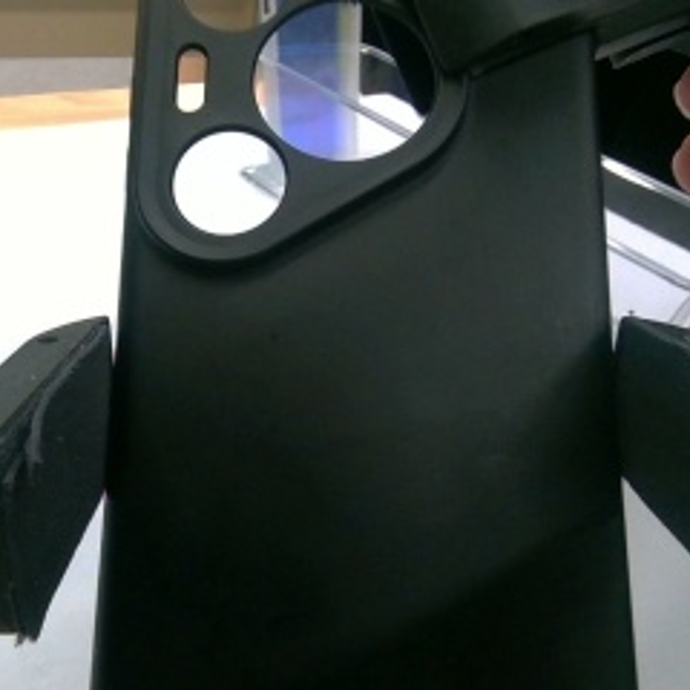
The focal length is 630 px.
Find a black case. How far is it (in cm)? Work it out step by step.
Location: (366, 495)
Opposite edges: (119, 345), (610, 345)
Size in pixels = 610 - 119 = 491 px
Real size ~ 7.3 cm
Depth = focal length * real size / size in pixels = 630 * 7.3 / 491 = 9.4 cm
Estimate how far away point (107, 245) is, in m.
0.297
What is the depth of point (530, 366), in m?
0.089
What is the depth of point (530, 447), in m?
0.088
